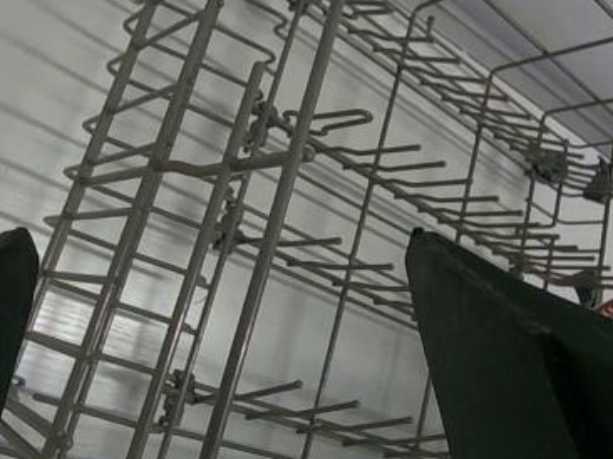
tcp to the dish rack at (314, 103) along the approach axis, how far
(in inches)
2.7in.
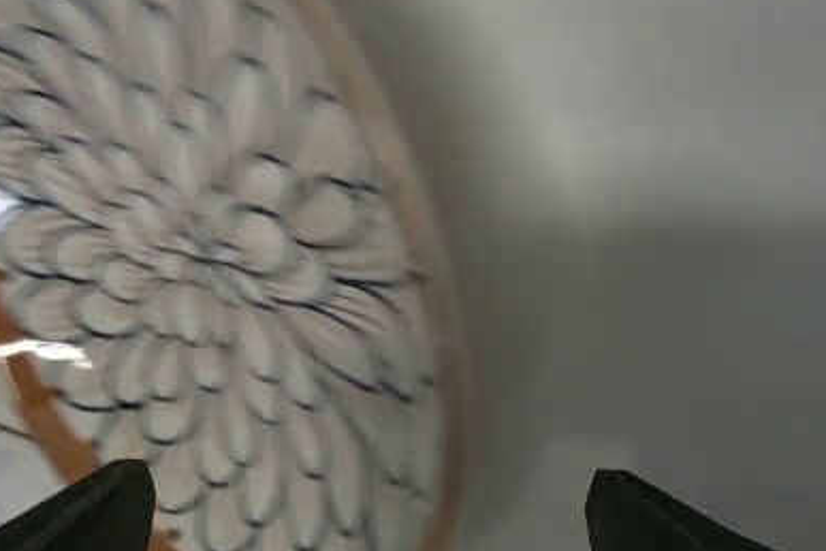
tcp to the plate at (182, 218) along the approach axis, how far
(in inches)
3.6in.
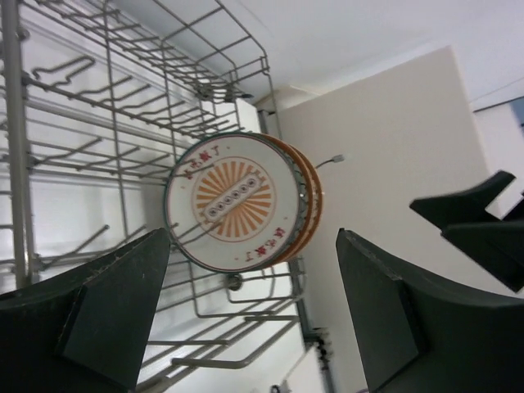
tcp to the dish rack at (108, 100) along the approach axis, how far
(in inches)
11.2in.
